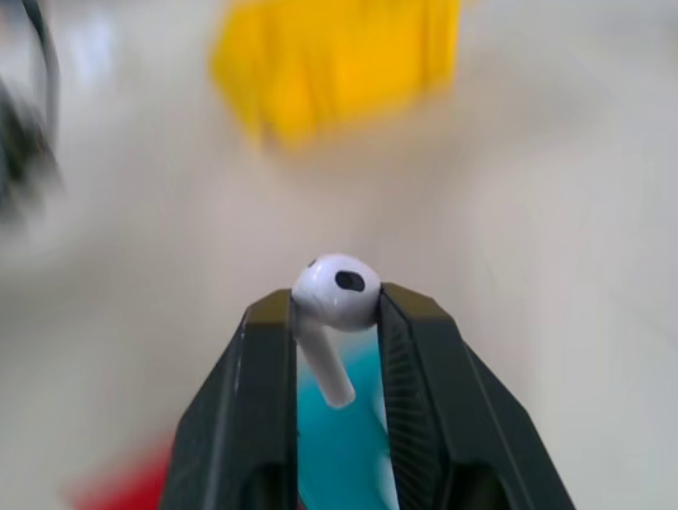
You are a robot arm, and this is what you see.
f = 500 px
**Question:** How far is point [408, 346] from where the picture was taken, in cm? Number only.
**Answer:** 7

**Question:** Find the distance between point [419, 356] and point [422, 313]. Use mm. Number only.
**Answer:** 10

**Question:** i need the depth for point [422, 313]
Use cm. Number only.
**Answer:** 8

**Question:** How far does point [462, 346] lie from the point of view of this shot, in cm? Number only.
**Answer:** 7

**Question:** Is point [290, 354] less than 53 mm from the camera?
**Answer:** Nope

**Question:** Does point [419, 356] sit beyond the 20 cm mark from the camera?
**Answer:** Nope

